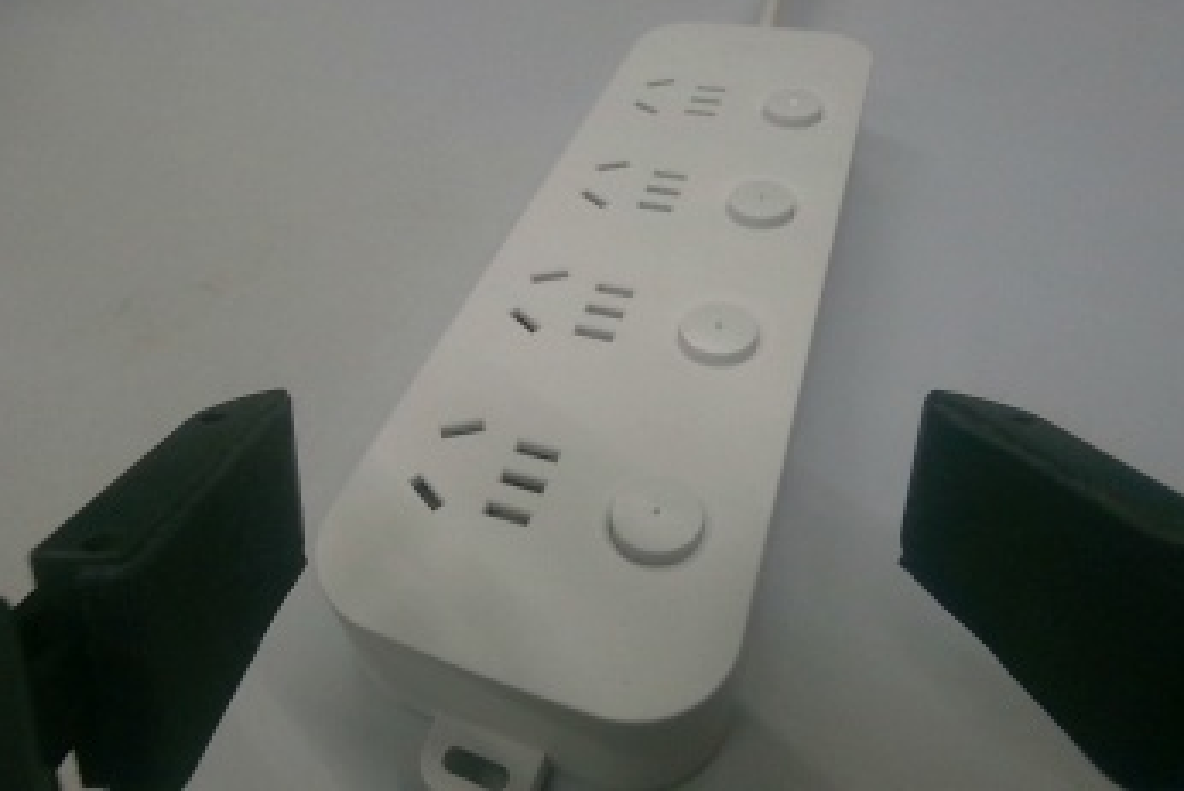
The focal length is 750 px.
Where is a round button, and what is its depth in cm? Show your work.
Pixel: (658, 515)
Edge pixels: (610, 522), (703, 522)
Size in the image = 703 - 610 = 93 px
True size: about 1.4 cm
Depth = focal length * true size / size in the image = 750 * 1.4 / 93 = 11.3 cm
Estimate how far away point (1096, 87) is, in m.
0.242
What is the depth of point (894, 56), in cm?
26.2
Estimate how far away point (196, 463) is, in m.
0.076
